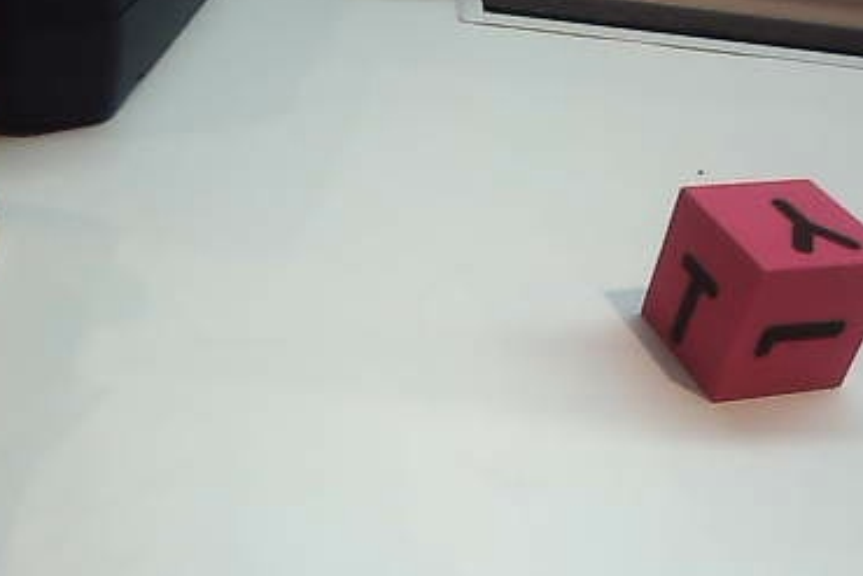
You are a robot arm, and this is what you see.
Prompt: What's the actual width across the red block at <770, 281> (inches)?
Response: 2.7

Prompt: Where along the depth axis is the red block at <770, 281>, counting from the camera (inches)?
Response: 12.2

